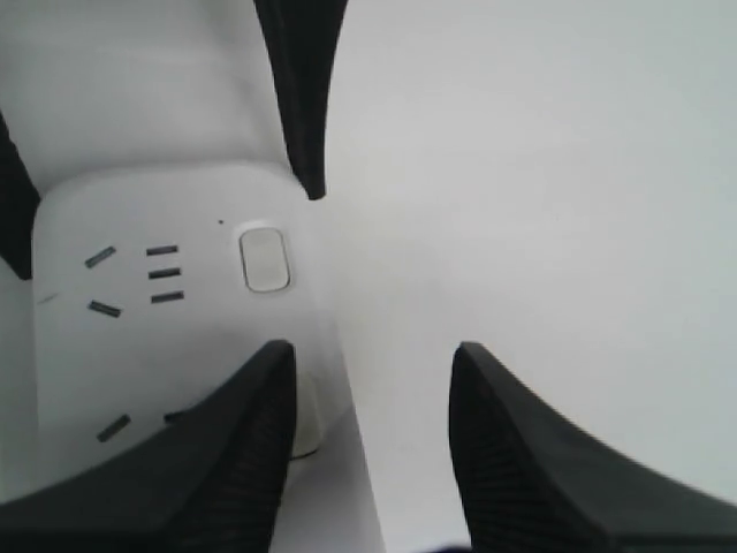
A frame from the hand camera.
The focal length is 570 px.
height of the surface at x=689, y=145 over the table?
0.0 cm
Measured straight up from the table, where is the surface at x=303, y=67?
6.0 cm
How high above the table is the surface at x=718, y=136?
0.0 cm
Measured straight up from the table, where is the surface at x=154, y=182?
2.7 cm
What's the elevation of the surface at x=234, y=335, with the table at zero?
2.7 cm
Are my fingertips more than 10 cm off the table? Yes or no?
no
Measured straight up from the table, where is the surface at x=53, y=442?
2.8 cm
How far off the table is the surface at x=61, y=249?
2.8 cm
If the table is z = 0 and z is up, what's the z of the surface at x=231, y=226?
2.8 cm
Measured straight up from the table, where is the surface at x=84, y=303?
2.8 cm
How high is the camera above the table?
17.3 cm
